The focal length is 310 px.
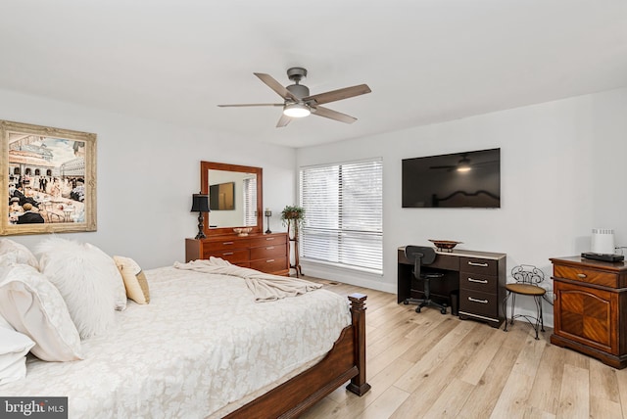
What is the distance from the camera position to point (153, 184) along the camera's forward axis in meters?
4.23

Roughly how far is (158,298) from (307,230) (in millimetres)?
4092

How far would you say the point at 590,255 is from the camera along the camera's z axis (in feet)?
9.85

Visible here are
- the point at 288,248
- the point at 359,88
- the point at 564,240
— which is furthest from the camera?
the point at 288,248

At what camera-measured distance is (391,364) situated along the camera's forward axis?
8.86ft

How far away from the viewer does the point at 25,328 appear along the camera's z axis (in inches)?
49.7

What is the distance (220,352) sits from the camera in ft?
5.00

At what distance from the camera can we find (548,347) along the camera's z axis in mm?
3018

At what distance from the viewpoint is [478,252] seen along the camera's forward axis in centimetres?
401

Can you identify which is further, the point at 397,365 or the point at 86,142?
the point at 86,142

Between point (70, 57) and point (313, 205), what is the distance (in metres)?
4.26

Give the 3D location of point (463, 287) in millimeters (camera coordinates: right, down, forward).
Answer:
(1829, 947, 3754)

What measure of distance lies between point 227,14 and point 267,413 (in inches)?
92.8

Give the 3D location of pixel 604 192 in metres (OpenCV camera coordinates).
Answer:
(3.05, -0.18, 3.23)

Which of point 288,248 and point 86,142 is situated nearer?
point 86,142

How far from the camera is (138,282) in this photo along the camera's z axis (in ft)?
7.01

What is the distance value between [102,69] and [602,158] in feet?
16.2

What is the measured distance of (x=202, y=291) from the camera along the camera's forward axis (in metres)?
2.40

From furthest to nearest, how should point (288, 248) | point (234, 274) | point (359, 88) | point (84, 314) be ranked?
point (288, 248) > point (234, 274) > point (359, 88) > point (84, 314)

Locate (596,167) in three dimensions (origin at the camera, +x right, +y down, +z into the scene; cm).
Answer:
(301, -44, 328)

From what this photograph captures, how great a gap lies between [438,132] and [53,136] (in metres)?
4.80

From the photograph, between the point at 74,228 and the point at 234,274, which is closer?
the point at 234,274

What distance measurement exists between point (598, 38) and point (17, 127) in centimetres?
522
